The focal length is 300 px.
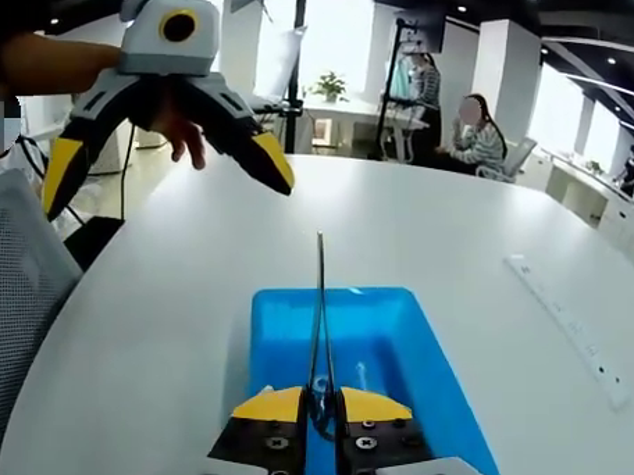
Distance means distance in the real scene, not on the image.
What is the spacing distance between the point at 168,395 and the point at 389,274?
0.256 m

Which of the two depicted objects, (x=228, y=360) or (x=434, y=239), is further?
(x=434, y=239)

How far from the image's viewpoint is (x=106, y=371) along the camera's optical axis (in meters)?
0.172

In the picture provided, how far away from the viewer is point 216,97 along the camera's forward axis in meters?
0.196

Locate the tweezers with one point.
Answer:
[320, 321]

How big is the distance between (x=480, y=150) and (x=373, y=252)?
6.582 ft

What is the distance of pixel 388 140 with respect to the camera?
2283mm

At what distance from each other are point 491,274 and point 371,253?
0.558 feet

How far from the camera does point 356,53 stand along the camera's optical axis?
3516 millimetres

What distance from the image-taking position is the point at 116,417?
142mm

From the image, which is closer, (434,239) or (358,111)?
(434,239)

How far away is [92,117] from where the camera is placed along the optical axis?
13.1 centimetres

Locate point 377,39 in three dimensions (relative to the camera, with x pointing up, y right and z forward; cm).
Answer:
(282.6, 82.5, 342.3)

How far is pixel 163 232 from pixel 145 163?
3316mm

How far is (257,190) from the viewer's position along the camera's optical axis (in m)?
0.503

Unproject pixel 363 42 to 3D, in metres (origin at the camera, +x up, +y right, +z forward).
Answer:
(2.762, 0.627, 3.443)

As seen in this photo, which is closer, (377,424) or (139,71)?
(377,424)

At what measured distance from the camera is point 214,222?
39.2 cm
